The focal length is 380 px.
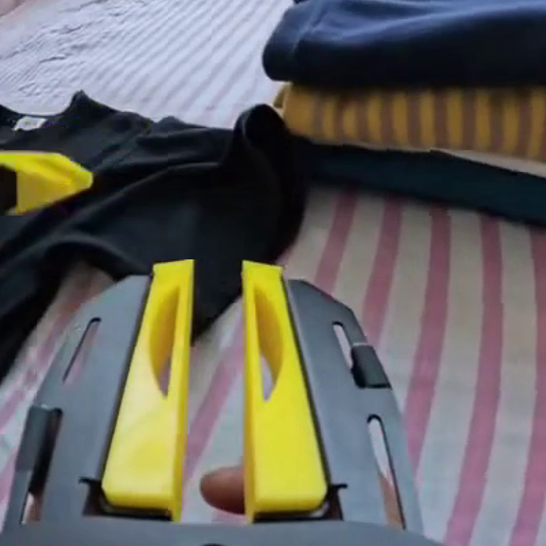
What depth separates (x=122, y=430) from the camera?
0.214 feet

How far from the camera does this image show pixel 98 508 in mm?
55

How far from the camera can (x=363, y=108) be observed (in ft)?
0.707

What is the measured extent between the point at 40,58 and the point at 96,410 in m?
0.953

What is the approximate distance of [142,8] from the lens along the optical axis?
28.60 inches

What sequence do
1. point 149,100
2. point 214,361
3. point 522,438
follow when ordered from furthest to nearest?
1. point 149,100
2. point 214,361
3. point 522,438

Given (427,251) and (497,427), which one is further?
(427,251)

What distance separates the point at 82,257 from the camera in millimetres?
277

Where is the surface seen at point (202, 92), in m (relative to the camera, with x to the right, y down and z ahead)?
(-0.080, -0.217, 0.423)

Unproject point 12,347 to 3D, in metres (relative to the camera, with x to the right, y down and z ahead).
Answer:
(-0.191, 0.057, 0.238)

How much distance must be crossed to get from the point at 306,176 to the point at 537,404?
222mm

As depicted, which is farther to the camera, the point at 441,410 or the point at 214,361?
the point at 214,361

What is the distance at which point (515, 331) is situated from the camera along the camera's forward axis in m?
0.198

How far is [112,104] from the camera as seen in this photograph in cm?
45.3

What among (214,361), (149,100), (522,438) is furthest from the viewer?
(149,100)

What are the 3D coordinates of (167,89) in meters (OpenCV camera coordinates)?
(-0.131, -0.238, 0.446)

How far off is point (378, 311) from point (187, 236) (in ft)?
0.470

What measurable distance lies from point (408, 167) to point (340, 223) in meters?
0.062

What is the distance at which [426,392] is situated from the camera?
0.615ft

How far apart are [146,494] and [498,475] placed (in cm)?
17.6

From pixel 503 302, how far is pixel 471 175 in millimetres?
81

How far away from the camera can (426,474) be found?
0.533 ft

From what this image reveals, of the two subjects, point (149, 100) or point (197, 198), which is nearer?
point (197, 198)
